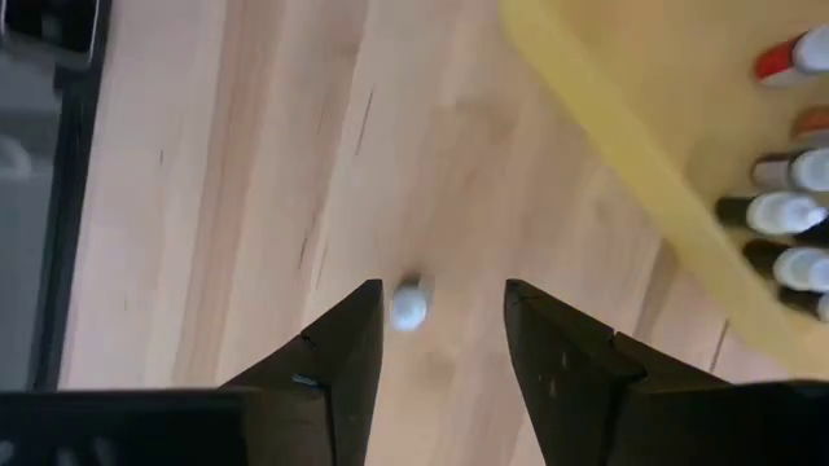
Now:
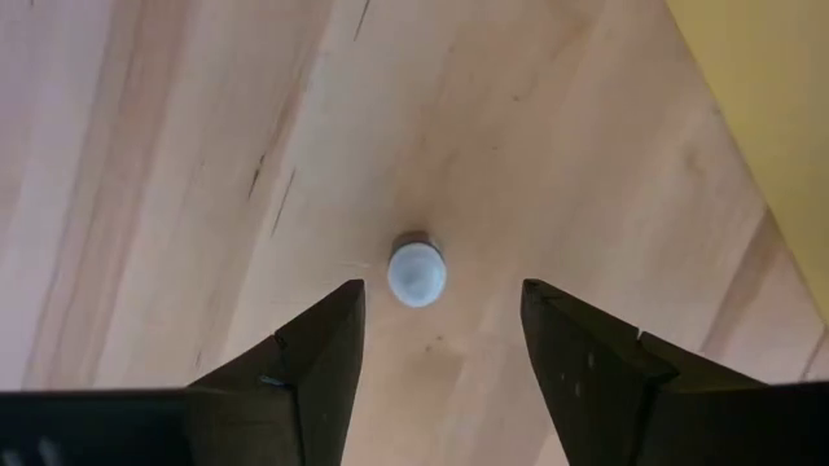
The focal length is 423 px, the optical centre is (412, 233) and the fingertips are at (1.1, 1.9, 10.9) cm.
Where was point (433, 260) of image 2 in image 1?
[416, 299]
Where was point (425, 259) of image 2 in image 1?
[413, 299]
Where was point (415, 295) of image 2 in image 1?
[406, 324]
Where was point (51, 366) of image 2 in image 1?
[187, 374]
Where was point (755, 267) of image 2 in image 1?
[662, 280]
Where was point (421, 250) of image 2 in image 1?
[410, 292]
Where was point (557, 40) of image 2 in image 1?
[495, 132]
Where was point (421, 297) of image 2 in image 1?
[411, 325]
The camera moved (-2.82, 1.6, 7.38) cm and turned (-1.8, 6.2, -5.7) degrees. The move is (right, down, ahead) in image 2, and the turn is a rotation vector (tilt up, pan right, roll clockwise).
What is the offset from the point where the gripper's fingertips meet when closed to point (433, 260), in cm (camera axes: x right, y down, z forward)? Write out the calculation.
Match in image 1: (416, 299)
Lens distortion: small
Without the rotation = (416, 299) rotated by (1.8, -6.2, 5.7) degrees = (364, 284)
Shift in x = 364 - 433 = -69 px
Pixels from centre = 364 - 412 = -48 px
Depth = (focal length * move right - pixels from centre * move ahead) / shift = (423 * (-2.82) - (-48) * 7.38) / (-69) = (-1192.86 - (-354.24)) / (-69) = -838.62 / (-69) = 12.2 cm
Right of the camera = (x - centre x) * depth / focal length = (433 - 412) * 12.2 / 423 = 0.6 cm
Down from the camera = (y - centre y) * depth / focal length = (260 - 233) * 12.2 / 423 = 0.8 cm
From the fingertips = (right, down, depth) - fingertips = (0.6, 0.8, 12.2) - (1.1, 1.9, 10.9) = (-0.5, -1.1, 1.3) cm
Between the fingers? maybe
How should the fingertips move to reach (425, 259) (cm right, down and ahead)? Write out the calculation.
Match in image 1: (413, 299)
Lens distortion: small
Without the rotation = (413, 299) rotated by (1.8, -6.2, 5.7) degrees = (361, 283)
Shift in x = 361 - 425 = -64 px
Pixels from centre = 361 - 412 = -51 px
Depth = (focal length * move right - pixels from centre * move ahead) / shift = (423 * (-2.82) - (-51) * 7.38) / (-64) = (-1192.86 - (-376.38)) / (-64) = -816.48 / (-64) = 12.8 cm
Right of the camera = (x - centre x) * depth / focal length = (425 - 412) * 12.8 / 423 = 0.4 cm
Down from the camera = (y - centre y) * depth / focal length = (259 - 233) * 12.8 / 423 = 0.8 cm
From the fingertips = (right, down, depth) - fingertips = (0.4, 0.8, 12.8) - (1.1, 1.9, 10.9) = (-0.7, -1.1, 1.9) cm
Between the fingers? no
